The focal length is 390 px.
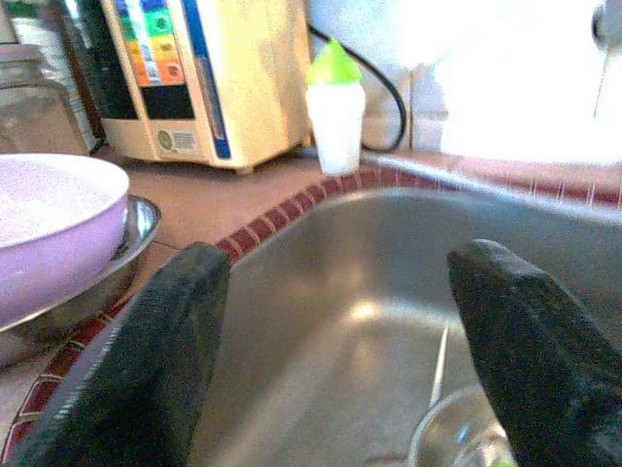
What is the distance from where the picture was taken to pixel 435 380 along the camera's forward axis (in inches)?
12.72

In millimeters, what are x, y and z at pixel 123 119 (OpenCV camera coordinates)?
(-198, -116, 413)

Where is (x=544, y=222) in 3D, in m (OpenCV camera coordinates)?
(0.177, -0.004, 0.293)

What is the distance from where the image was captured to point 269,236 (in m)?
0.302

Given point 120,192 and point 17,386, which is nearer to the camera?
point 17,386

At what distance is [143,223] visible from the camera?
24.5 cm

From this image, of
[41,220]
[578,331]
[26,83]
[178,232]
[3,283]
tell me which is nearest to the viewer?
[578,331]

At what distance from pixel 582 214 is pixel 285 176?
249mm

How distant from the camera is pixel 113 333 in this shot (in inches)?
2.42

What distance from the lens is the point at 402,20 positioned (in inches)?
14.96

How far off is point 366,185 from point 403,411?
0.193 meters

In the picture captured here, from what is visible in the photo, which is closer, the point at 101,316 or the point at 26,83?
the point at 101,316

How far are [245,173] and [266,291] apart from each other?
14.7cm

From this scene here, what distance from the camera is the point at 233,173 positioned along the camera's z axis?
41.0 centimetres

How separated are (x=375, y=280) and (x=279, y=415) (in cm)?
15.0

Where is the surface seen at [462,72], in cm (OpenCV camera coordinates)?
(14.4, -14.8, 37.1)

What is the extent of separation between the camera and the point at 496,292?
0.254 ft

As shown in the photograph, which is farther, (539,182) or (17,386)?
(539,182)

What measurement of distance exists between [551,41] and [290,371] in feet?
1.159

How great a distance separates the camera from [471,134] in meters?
0.387

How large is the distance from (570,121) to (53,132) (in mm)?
479

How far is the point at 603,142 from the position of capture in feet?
1.090

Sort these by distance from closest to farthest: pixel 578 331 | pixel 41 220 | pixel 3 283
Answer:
pixel 578 331 → pixel 3 283 → pixel 41 220
